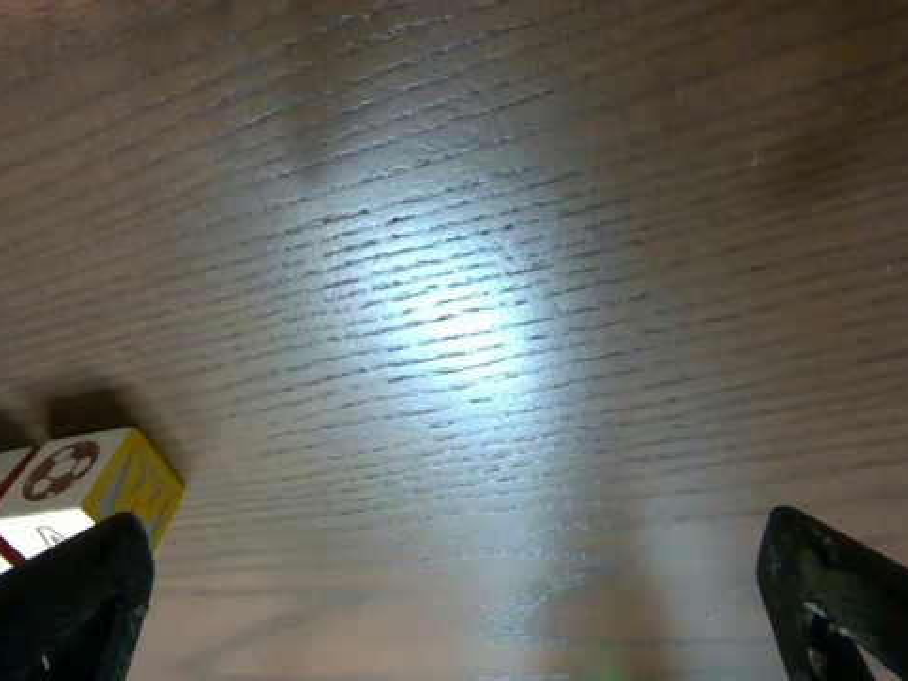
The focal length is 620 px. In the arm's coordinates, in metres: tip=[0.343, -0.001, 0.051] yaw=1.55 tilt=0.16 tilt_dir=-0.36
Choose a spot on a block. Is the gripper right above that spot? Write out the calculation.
Block: at (97, 473)
Going straight down, the gripper lands at: (458, 339)
Error right in the picture: about -0.094 m
Error up in the picture: about -0.037 m
Picture right, in the arm's axes = (cos(yaw), sin(yaw)) = (cos(1.55), sin(1.55)) = (0.021, 1.000)
Picture up, in the arm's axes = (-sin(yaw), cos(yaw)) = (-1.000, 0.021)
Move = error right * picture right + error up * picture up = -0.094 * (0.021, 1.000) + (-0.037) * (-1.000, 0.021) = (0.035, -0.095) m
Target = tip + move = (0.343, -0.001) + (0.035, -0.095) = (0.378, -0.096) m
Distance to move = sqrt(0.035^2 + (-0.095)^2) = 0.101 m
Lined up (within 0.02 m)? 0.101 >= 0.02, so no
